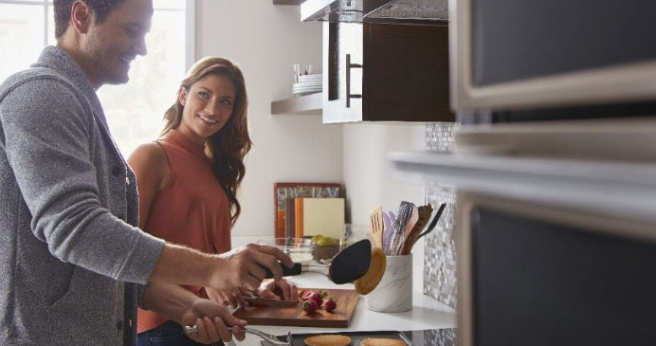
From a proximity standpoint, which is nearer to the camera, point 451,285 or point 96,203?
point 96,203

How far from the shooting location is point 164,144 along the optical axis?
221 cm

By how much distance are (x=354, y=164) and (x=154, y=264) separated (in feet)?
6.30

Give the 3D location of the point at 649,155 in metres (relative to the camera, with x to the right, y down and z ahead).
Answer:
(0.18, -0.01, 0.43)

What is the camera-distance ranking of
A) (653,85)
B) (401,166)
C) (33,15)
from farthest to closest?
(33,15), (401,166), (653,85)

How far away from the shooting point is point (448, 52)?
199 centimetres

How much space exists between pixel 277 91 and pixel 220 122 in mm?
1060

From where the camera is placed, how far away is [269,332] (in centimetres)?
188

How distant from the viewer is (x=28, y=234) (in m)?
1.39

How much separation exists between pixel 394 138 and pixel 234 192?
2.16ft

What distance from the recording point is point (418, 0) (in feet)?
5.07

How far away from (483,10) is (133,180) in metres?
1.19

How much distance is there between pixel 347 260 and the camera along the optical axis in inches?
69.1

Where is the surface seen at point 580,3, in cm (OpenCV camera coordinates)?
(17, -12, 54)

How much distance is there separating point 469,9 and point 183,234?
1.62m

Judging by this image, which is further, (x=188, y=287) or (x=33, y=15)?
(x=33, y=15)

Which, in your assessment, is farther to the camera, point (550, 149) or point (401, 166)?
point (401, 166)

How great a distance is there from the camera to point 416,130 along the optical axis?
8.28 ft

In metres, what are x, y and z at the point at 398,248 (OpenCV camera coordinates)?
(0.19, 0.21, 2.11)

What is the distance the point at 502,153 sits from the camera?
0.57 metres

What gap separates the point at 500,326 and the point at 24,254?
100 centimetres

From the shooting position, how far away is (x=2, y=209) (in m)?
1.39

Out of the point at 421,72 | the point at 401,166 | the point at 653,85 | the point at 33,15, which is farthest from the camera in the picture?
the point at 33,15
